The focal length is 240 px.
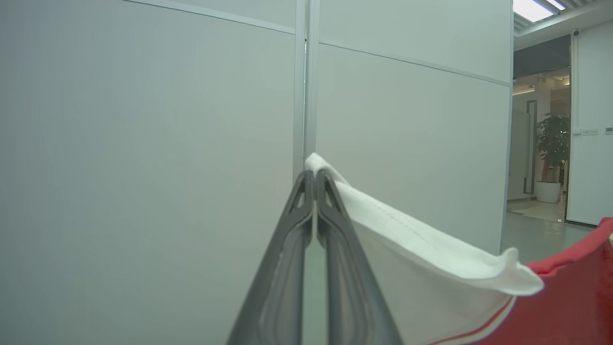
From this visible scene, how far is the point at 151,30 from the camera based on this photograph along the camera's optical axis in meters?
0.558

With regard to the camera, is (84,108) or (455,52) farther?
(455,52)

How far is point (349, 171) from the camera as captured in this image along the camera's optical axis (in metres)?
0.770

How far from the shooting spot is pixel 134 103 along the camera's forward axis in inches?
21.66

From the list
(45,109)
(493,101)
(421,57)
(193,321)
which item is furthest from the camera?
(493,101)

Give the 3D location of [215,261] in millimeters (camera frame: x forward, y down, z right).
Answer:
(628, 261, -244)

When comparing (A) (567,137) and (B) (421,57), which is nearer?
(B) (421,57)

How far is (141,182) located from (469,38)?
4.078 feet

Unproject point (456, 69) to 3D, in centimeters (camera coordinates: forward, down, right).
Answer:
(89.8, -37.4, 58.7)

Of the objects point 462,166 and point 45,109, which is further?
point 462,166

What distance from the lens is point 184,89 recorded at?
1.936 feet

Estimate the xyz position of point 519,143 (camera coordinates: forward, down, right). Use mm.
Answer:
(3673, -346, 3455)

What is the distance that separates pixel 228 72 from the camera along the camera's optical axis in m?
0.629

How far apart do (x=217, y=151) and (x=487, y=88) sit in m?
1.104

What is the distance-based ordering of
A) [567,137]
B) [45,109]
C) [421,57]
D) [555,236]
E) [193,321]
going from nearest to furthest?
[45,109], [193,321], [421,57], [555,236], [567,137]

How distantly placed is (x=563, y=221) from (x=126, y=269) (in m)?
4.561

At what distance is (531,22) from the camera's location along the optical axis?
2555mm

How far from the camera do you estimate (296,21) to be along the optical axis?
687 millimetres

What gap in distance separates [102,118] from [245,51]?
0.387 metres

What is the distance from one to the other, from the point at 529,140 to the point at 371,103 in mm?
4420

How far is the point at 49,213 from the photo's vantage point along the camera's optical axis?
1.604ft

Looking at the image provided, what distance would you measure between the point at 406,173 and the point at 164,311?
849 mm

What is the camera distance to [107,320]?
1.752ft
